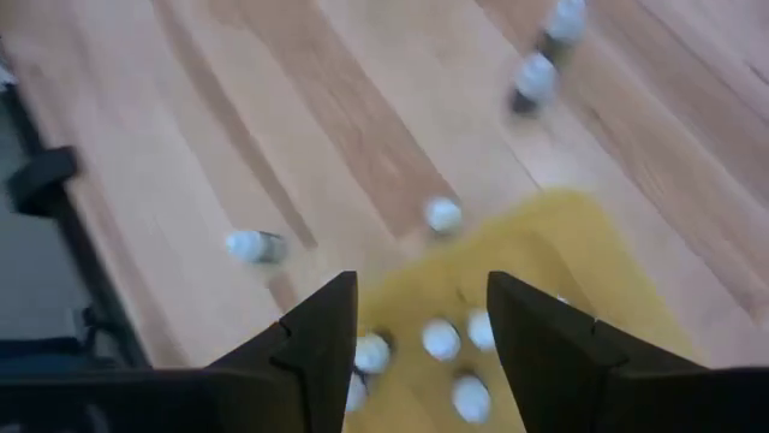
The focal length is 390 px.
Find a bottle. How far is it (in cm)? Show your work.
Position in the image: (257, 247)
Edges: (256, 231), (256, 261)
Size in pixels = 261 - 231 = 30 px
True size ≈ 1.8 cm
Distance = focal length * true size / size in pixels = 390 * 1.8 / 30 = 23.4 cm
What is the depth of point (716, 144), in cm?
22.2
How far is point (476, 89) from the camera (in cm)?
25.2
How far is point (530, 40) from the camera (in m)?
0.251
